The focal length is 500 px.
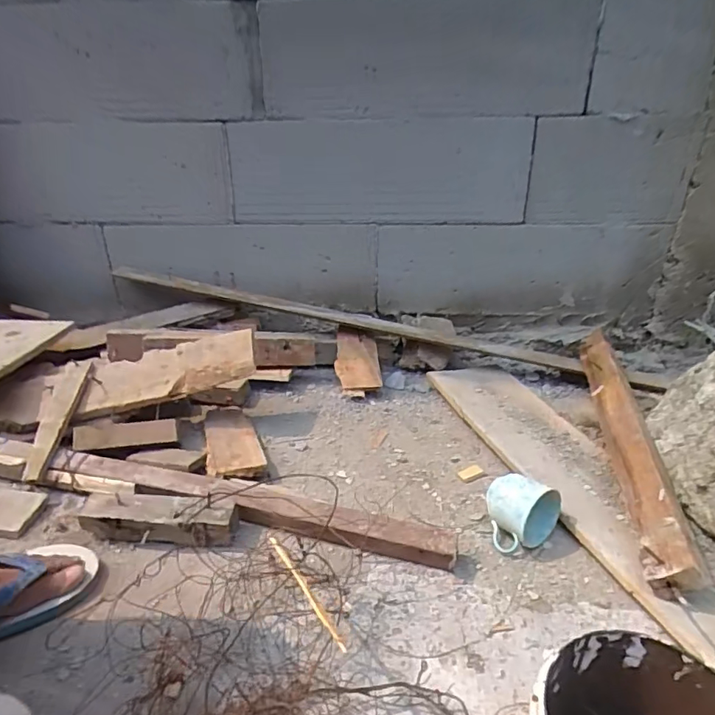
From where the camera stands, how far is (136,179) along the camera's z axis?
3.710 ft

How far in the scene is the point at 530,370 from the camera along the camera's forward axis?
1.070 m

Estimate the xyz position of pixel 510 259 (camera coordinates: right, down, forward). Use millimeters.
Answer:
(317, -202, 1041)

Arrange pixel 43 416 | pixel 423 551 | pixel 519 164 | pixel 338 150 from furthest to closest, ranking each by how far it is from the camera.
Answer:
1. pixel 338 150
2. pixel 519 164
3. pixel 43 416
4. pixel 423 551

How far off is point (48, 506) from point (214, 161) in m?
0.735

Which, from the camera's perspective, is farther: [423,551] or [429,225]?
[429,225]

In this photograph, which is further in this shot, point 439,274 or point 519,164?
point 439,274

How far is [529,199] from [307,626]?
0.829 m

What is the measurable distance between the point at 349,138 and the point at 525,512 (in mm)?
777

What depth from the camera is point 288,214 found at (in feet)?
3.646

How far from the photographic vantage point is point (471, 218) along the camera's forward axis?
1017mm

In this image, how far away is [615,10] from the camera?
78.1cm

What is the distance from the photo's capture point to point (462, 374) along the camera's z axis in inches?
41.07

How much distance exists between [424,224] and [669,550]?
28.43 inches

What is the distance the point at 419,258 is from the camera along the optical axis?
1.079 meters

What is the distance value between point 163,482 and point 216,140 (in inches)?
28.11

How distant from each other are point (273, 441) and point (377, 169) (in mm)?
584

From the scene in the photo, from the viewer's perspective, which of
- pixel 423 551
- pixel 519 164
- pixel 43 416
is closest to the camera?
pixel 423 551

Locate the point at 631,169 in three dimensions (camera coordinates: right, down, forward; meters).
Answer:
(0.500, -0.343, 0.918)

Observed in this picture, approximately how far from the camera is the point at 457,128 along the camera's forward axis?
939mm

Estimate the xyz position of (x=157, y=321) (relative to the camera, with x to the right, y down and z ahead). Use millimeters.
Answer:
(-442, -79, 1110)

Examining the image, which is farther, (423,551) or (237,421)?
(237,421)

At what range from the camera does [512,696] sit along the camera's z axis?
487 mm
